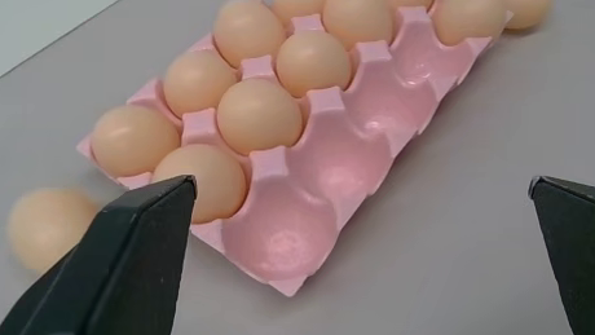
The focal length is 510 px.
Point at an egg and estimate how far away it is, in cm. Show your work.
Location: (259, 117)
Endpoints: (217, 122), (298, 106)
Size in the image = √((298 - 217)² + (122 - 106)²) = 83 px
Actual size ≈ 4.0 cm
Distance from the camera = focal length · actual size / size in the image = 510 · 4.0 / 83 = 24.6 cm
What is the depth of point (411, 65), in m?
0.29
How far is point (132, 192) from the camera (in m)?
0.09
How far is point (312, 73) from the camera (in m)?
0.26
